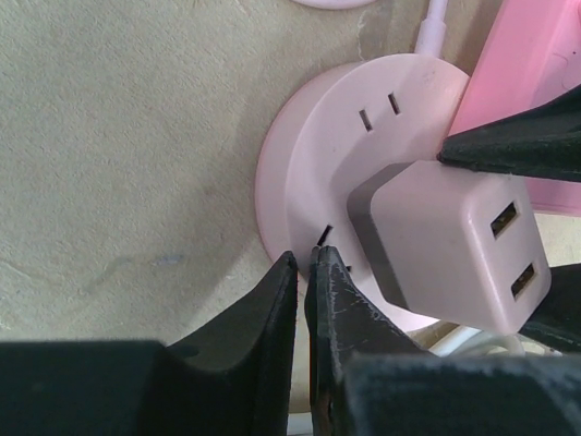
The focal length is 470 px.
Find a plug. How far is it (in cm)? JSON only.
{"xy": [443, 218], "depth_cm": 11.2}
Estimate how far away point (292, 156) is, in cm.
14.3
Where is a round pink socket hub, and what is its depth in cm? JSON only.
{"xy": [362, 120], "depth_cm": 15.4}
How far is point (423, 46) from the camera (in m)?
0.186
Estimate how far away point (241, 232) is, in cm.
16.9
